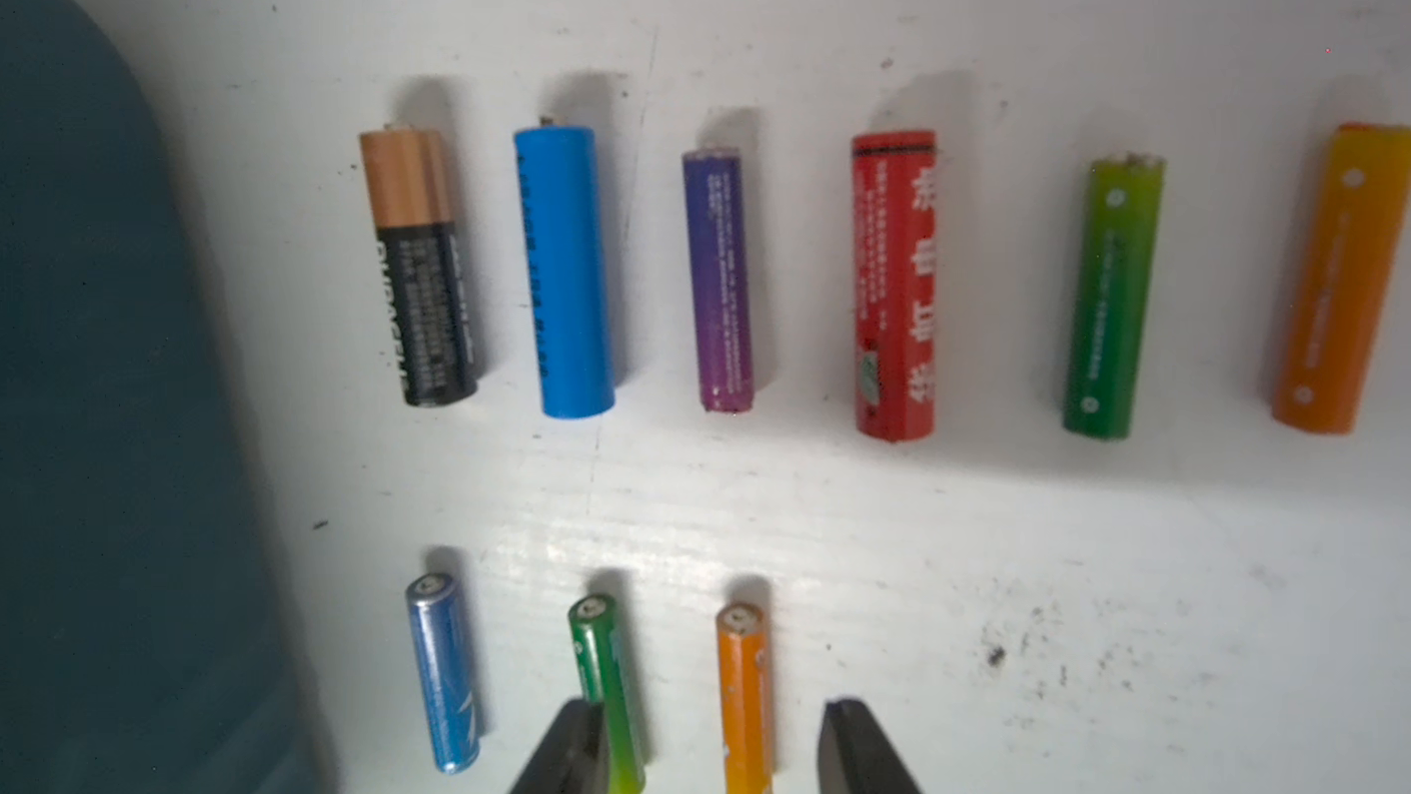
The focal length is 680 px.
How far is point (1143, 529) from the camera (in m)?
0.122
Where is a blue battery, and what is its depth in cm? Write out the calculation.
Pixel: (551, 150)
Opposite edges: (529, 274), (602, 268)
Apparent size = sqrt((602 - 529)^2 + (274 - 268)^2) = 73 px
True size: about 1.3 cm
Distance = focal length * true size / apparent size = 680 * 1.3 / 73 = 12.1 cm
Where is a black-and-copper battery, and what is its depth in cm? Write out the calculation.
Pixel: (405, 159)
Opposite edges: (383, 272), (460, 259)
Apparent size = sqrt((460 - 383)^2 + (272 - 259)^2) = 78 px
True size: about 1.4 cm
Distance = focal length * true size / apparent size = 680 * 1.4 / 78 = 12.2 cm
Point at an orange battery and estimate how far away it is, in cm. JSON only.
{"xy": [1372, 150], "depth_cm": 9.7}
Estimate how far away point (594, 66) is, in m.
0.120
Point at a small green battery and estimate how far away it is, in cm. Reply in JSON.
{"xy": [1126, 179], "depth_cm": 10.3}
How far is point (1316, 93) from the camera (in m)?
0.102
